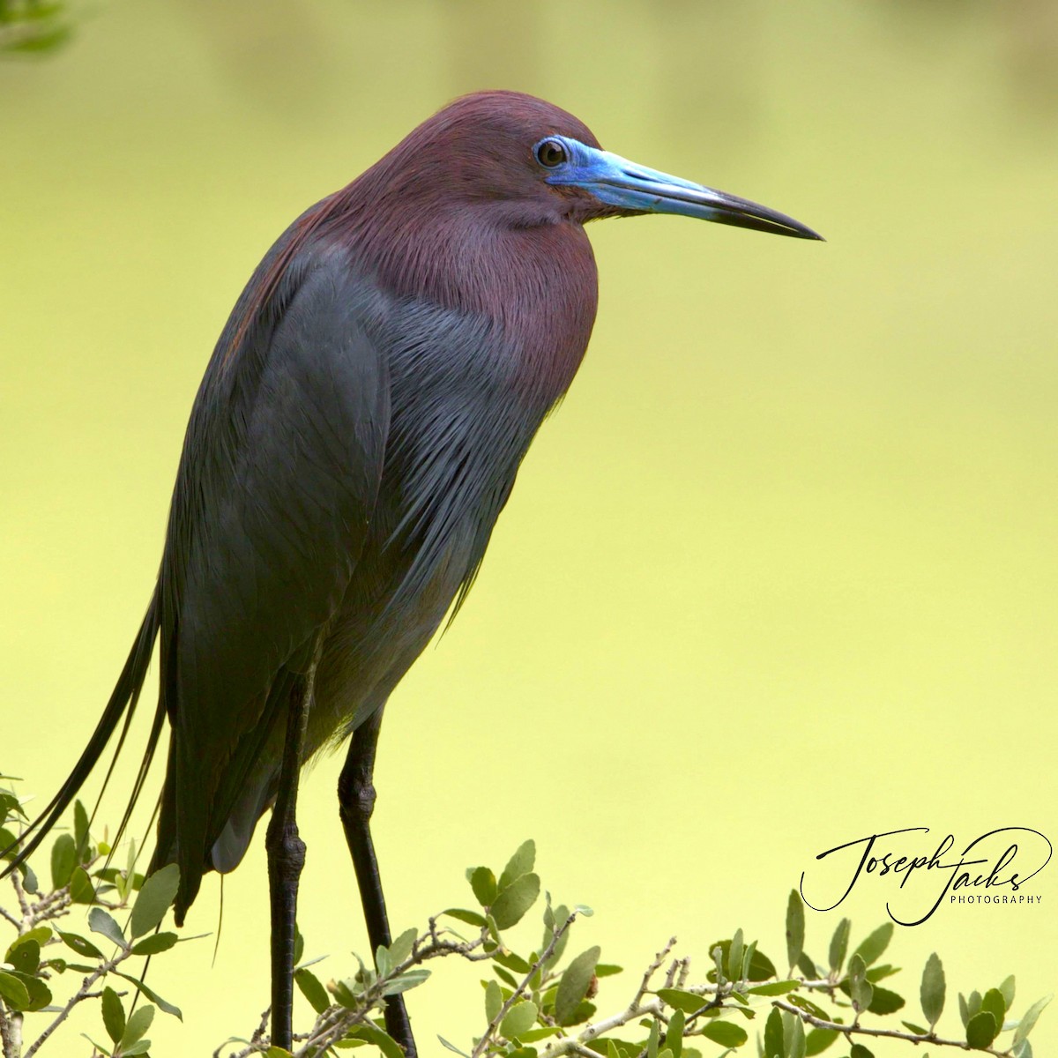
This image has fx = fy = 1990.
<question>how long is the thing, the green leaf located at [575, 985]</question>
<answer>about 28 millimeters</answer>
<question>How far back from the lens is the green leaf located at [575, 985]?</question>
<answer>about 643 millimeters</answer>
